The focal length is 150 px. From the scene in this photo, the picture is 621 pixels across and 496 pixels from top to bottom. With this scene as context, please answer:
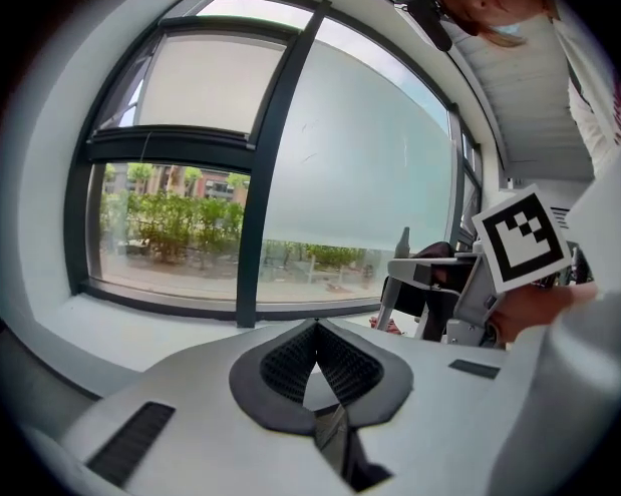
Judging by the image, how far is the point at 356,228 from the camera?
0.784m

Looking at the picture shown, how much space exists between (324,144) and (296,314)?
815 mm

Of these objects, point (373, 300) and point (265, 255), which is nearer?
point (265, 255)

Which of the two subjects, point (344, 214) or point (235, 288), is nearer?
point (235, 288)

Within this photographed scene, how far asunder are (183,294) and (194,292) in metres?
0.052

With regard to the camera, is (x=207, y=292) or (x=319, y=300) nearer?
(x=207, y=292)

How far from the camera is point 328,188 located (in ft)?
2.243

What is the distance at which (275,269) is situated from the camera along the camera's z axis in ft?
2.241

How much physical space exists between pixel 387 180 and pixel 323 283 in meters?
0.710

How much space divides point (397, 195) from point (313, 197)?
1.896ft

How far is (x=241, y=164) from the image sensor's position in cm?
47.7

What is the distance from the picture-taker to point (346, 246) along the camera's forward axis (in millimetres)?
785

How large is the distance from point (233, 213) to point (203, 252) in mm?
214

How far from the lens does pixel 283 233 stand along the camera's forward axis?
0.657 m

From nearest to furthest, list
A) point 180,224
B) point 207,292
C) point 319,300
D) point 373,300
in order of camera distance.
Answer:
point 180,224 → point 207,292 → point 319,300 → point 373,300

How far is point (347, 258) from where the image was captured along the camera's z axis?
80.9cm

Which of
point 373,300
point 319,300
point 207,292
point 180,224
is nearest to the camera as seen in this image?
point 180,224

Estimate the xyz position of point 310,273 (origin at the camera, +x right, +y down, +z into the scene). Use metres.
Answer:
(0.000, 0.126, 0.751)

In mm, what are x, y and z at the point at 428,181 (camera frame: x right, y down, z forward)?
(934, -523, 945)

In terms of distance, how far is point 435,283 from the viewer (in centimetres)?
12.7

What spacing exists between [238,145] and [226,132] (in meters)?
0.070

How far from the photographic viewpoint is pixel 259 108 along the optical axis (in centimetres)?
43.4

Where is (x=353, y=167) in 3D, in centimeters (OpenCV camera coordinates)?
(22.1, -41.6, 70.6)
